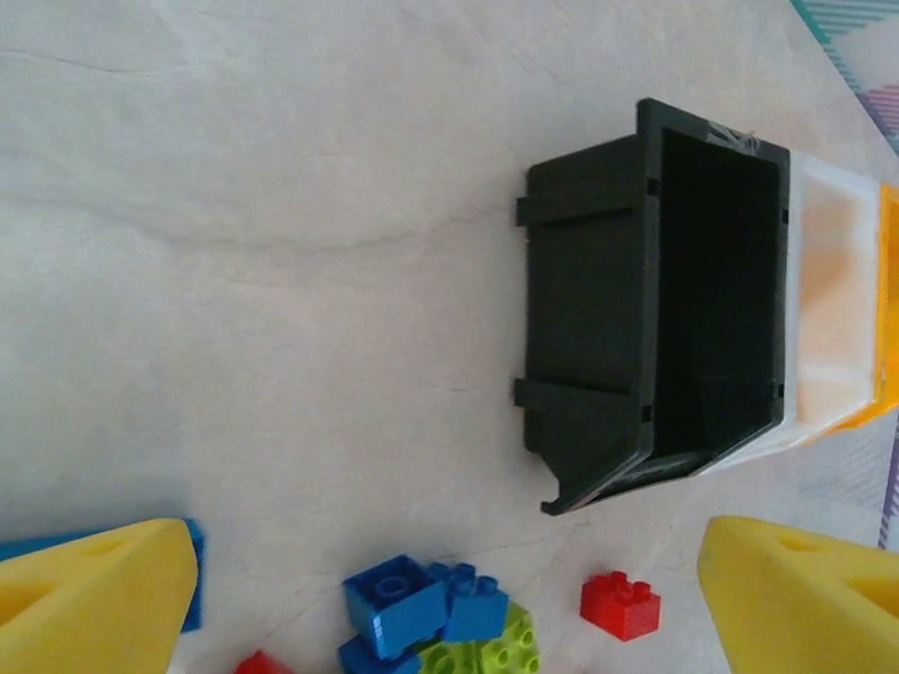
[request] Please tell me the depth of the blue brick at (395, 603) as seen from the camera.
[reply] 21.2 centimeters, roughly.
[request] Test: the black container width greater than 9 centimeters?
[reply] Yes.
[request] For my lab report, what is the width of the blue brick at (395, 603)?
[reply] 3.9 centimeters or so.
